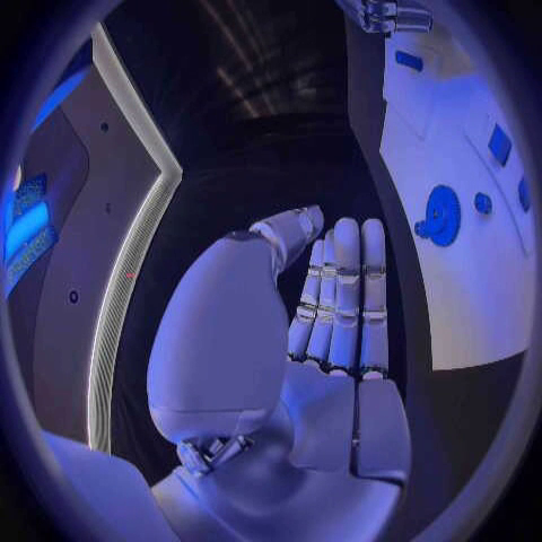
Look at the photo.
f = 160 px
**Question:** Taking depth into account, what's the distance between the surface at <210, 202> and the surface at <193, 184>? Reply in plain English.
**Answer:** The surface at <210, 202> and the surface at <193, 184> sit about 389 mm from each other.

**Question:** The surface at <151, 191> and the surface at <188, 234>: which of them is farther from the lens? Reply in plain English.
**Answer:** Of the surface at <151, 191> and the surface at <188, 234>, the more distant from the viewpoint is the surface at <151, 191>.

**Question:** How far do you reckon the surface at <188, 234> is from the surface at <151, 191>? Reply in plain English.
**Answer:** The surface at <188, 234> and the surface at <151, 191> sit about 681 mm from each other.

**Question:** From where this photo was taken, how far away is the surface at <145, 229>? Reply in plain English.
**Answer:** In camera coordinates, the surface at <145, 229> has a depth of 1029 mm.

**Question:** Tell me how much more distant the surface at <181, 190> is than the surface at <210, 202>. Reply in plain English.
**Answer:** Along the viewing axis, the surface at <181, 190> lies beyond the surface at <210, 202> by 254 mm.

